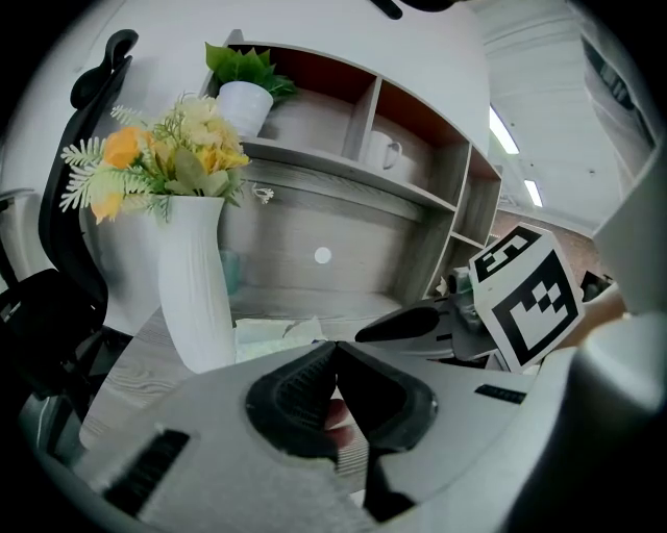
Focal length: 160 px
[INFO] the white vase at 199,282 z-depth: 13.2cm
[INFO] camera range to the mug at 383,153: 28.1cm
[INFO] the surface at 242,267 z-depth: 39.7cm
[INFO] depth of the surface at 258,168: 30.8cm
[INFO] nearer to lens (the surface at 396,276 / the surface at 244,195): The surface at 244,195
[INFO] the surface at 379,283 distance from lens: 54.2cm
